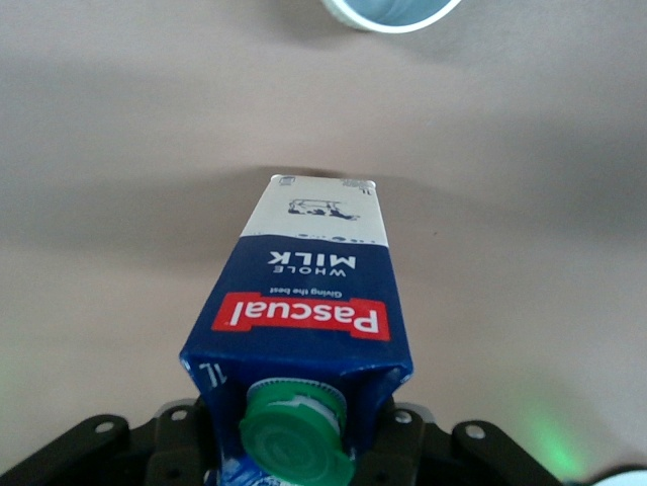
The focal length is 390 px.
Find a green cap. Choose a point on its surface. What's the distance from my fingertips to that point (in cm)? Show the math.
Where the fingertips would meet: at (302, 395), depth ≈ 16.4 cm
Green cap: at (293, 424), depth ≈ 10.7 cm
Ahead = object depth - fingertip depth = 10.7 - 16.4 = -5.7 cm
Right of the fingertips ≈ 0.1 cm
Down from the fingertips ≈ -1.4 cm
Straight-line distance = √(ahead² + right² + down²) = √((-5.7)² + 0.1² + (-1.4)²) = 5.9 cm
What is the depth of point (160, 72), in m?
0.28
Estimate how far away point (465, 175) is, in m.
0.34
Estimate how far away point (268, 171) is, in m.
0.32
